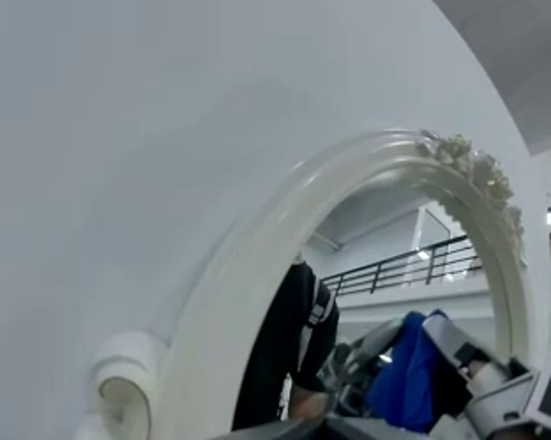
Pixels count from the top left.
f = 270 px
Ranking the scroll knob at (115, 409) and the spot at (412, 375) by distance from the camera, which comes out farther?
The spot at (412, 375)
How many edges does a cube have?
Twelve edges
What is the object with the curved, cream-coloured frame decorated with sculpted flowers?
It is an ornate mirror.
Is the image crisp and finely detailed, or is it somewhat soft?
The image is somewhat soft, with limited fine detail.
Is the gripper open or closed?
It cannot be determined clearly from this photo whether the gripper is open or closed.
